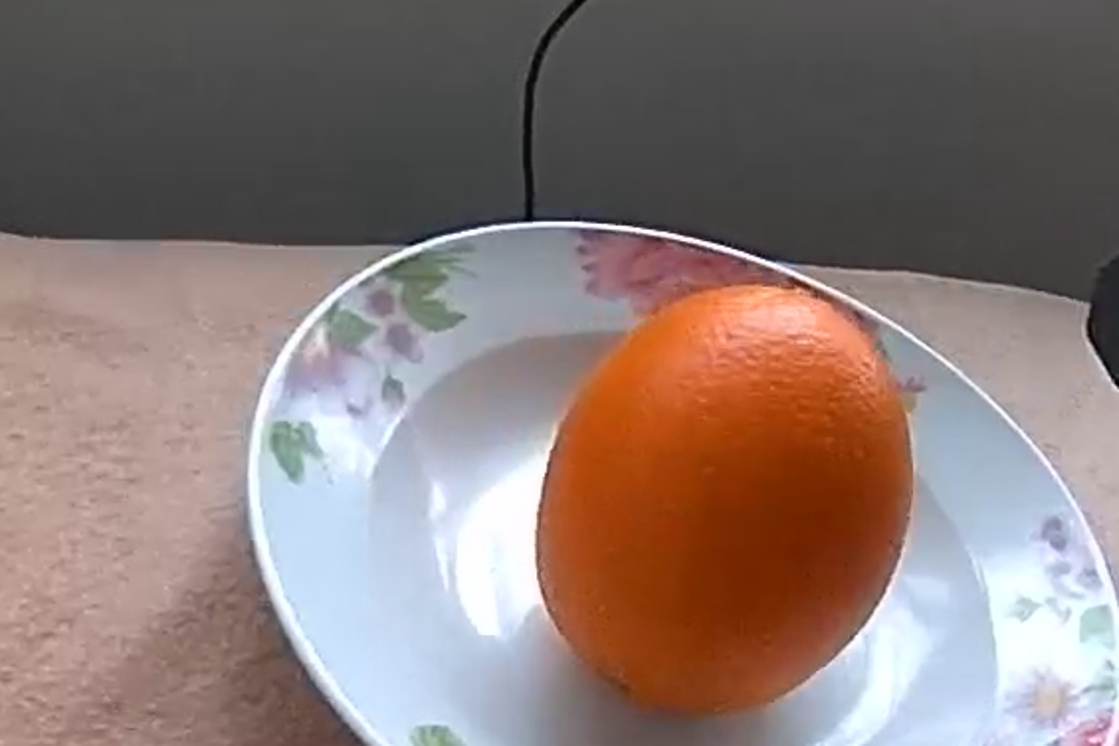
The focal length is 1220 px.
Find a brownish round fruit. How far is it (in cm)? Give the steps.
Location: (727, 469)
Edge pixels: (723, 287), (723, 711)
Span in pixels = 711 − 287 = 424 px
Physical span ≈ 7.2 cm
Distance = focal length × physical span ÷ span in pixels = 1220 × 7.2 ÷ 424 = 20.7 cm
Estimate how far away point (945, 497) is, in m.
0.28
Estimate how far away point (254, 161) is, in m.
0.42
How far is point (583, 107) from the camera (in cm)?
45.3
